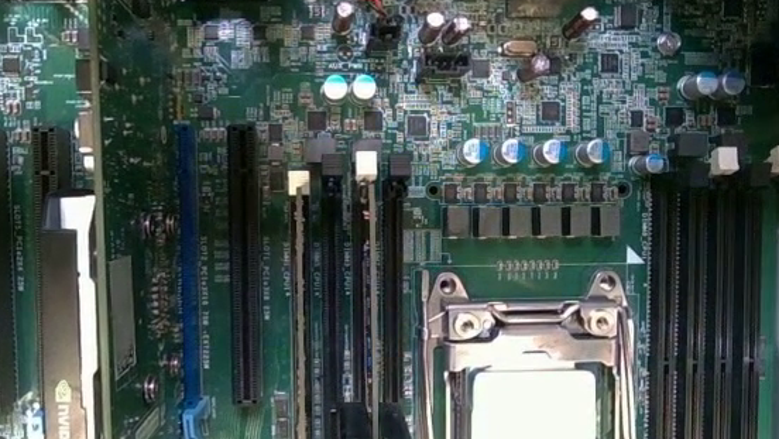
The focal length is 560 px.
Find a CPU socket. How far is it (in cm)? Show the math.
Position in the image: (528, 400)
Opposite edges: (423, 388), (635, 385)
Size in pixels = √((635 − 423)² + (388 − 385)²) = 212 px
Real size ≈ 7.4 cm
Depth = focal length × real size / size in pixels = 560 × 7.4 / 212 = 19.5 cm
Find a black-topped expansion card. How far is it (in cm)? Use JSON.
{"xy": [69, 371], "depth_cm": 11.5}
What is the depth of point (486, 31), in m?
0.186
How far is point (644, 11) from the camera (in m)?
0.188
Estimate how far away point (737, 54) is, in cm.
19.1
